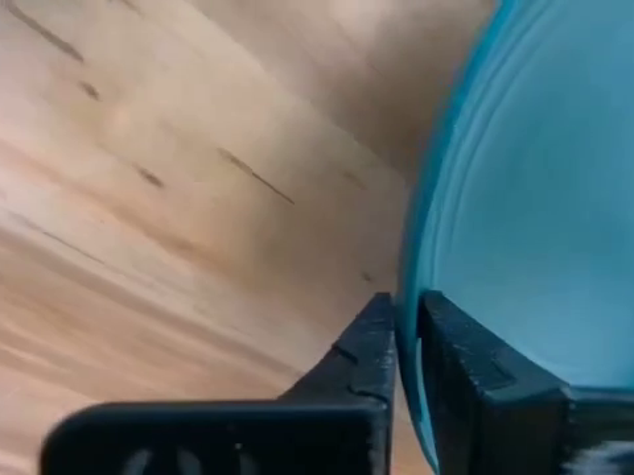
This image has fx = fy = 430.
Along the camera's viewing axis, the spot at pixel x=163, y=36 is 8.7 centimetres out.
Along the camera's viewing axis, the spot at pixel x=254, y=378 is 11.9 centimetres out.
Measured from the camera, the spot at pixel x=251, y=86 is 9.4 centimetres away.
Out of the spot at pixel x=616, y=195 and the spot at pixel x=3, y=281, the one further from the camera is the spot at pixel x=616, y=195.
The camera is separated from the spot at pixel x=601, y=112 by 10.8 centimetres.
